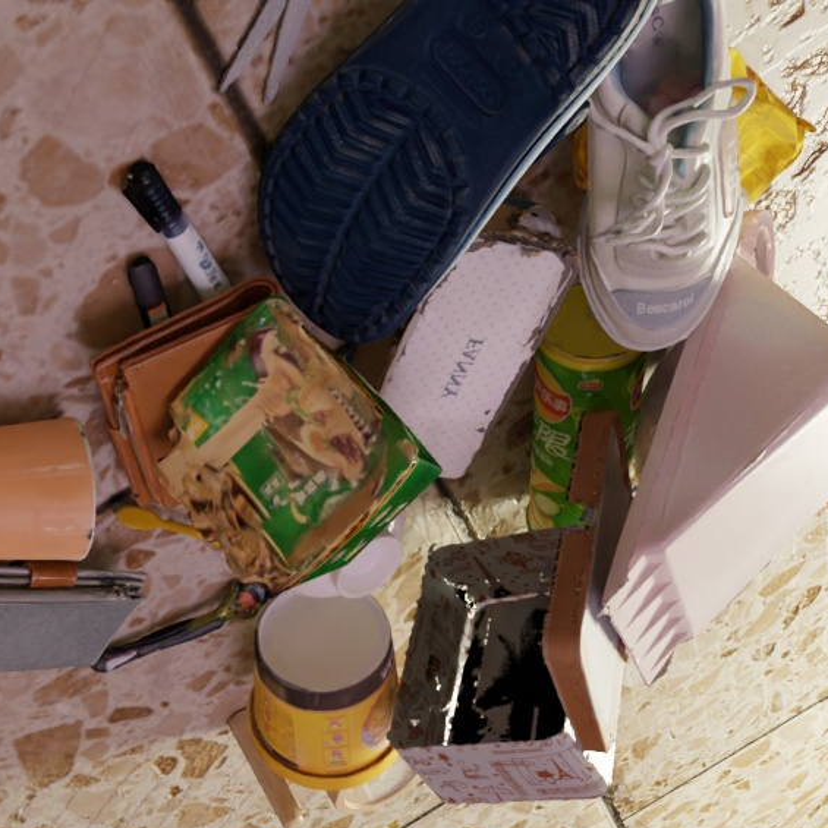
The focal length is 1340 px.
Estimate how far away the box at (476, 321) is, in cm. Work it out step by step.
Opposite edges: (570, 243), (398, 417)
Physical size: about 14.1 cm
Apparent size = sqrt((570 - 398)^2 + (417 - 243)^2) = 245 px
Distance from the camera = focal length * physical size / apparent size = 1340 * 14.1 / 245 = 77.1 cm
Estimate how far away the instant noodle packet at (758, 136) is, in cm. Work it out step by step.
Opposite edges: (577, 188), (771, 89)
Physical size: about 12.2 cm
Apparent size = sqrt((771 - 577)^2 + (188 - 89)^2) = 218 px
Distance from the camera = focal length * physical size / apparent size = 1340 * 12.2 / 218 = 75.0 cm
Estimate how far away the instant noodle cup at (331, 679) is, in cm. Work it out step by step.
Opposite edges: (319, 597), (319, 789)
Physical size: about 13.5 cm
Apparent size = 789 - 597 = 192 px
Distance from the camera = focal length * physical size / apparent size = 1340 * 13.5 / 192 = 94.2 cm
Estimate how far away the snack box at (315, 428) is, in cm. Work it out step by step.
Opposite edges: (200, 365), (366, 545)
Physical size: about 12.8 cm
Apparent size = sqrt((366 - 200)^2 + (545 - 365)^2) = 245 px
Distance from the camera = focal length * physical size / apparent size = 1340 * 12.8 / 245 = 70.0 cm
